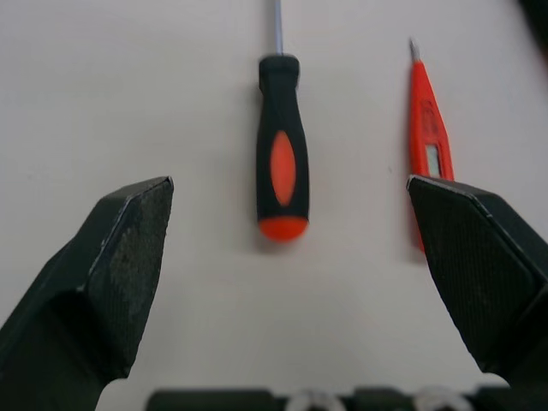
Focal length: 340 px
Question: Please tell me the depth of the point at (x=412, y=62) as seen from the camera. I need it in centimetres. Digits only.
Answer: 19.7

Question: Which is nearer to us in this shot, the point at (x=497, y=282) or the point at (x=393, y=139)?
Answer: point at (x=497, y=282)

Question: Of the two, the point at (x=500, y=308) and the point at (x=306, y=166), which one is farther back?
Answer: point at (x=306, y=166)

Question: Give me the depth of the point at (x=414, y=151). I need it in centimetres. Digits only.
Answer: 17.4

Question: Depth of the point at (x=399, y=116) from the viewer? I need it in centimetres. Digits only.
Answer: 18.4

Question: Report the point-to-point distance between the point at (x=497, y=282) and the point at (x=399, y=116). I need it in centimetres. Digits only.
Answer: 14.0

